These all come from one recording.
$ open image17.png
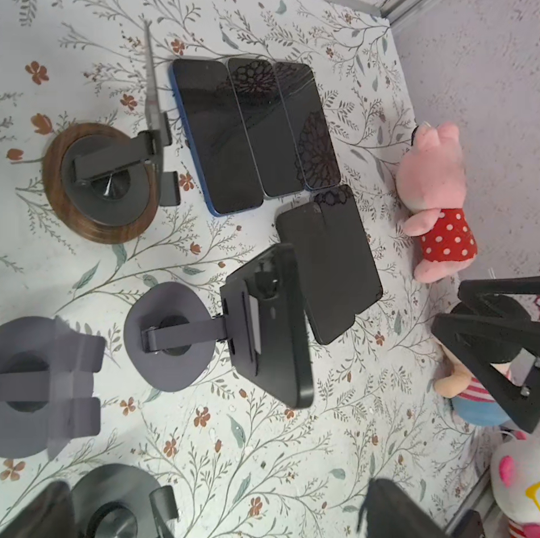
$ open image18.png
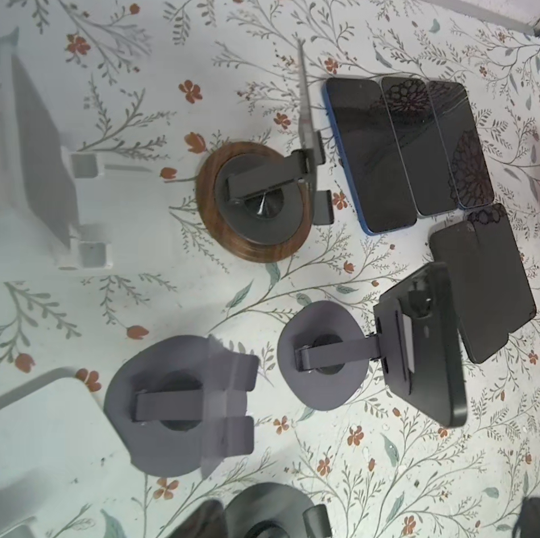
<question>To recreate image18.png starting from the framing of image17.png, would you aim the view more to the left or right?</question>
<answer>left</answer>
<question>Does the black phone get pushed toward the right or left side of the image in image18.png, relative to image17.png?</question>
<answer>right</answer>
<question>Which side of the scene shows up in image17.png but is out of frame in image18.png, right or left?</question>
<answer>right</answer>
